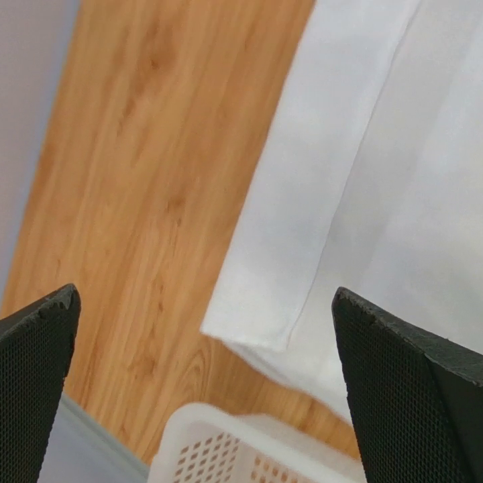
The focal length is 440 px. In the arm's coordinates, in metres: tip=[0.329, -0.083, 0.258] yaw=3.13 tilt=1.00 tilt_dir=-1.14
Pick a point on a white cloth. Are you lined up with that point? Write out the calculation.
White cloth: at (471, 232)
Spot straight below the gripper: (374, 266)
Error right in the picture ≈ 0.069 m
Error up in the picture ≈ 0.029 m
Picture right, in the arm's axes = (cos(yaw), sin(yaw)) = (cos(3.13), sin(3.13)) = (-1.000, 0.012)
Picture up, in the arm's axes = (-sin(yaw), cos(yaw)) = (-0.012, -1.000)
Move = error right × picture right + error up × picture up = 0.069 × (-1.000, 0.012) + 0.029 × (-0.012, -1.000) = (-0.069, -0.028) m
New position = tip + move = (0.329, -0.083) + (-0.069, -0.028) = (0.260, -0.111) m
Distance to move = √((-0.069)² + (-0.028)²) = 0.074 m
Lined up (within 0.02 m)? 0.074 ≥ 0.02, so no
